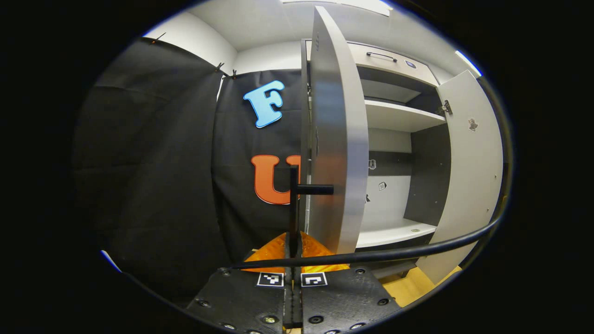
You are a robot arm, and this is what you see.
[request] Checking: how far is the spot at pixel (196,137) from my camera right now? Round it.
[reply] 61 cm
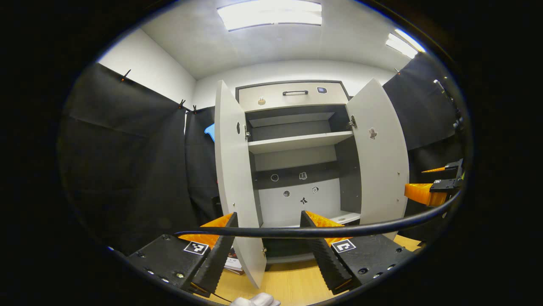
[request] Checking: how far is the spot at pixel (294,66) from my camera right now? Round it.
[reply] 157 cm
